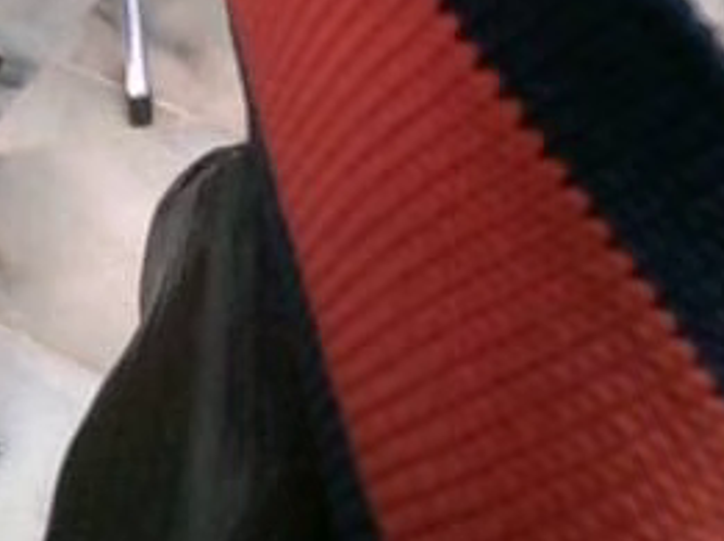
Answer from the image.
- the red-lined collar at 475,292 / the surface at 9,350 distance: 91.7 cm
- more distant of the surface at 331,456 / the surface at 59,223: the surface at 59,223
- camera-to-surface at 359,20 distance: 6.2 cm
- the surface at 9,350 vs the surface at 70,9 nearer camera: the surface at 9,350
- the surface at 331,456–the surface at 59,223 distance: 98.5 cm
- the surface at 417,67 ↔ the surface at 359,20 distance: 0.4 cm
